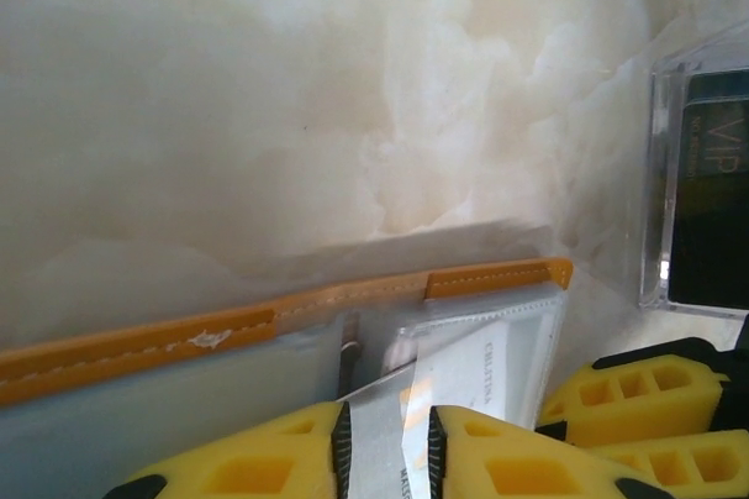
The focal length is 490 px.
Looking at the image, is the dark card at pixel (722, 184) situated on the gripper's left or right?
right
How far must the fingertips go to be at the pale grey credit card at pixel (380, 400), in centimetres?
0.5
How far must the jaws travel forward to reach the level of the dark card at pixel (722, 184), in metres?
0.100
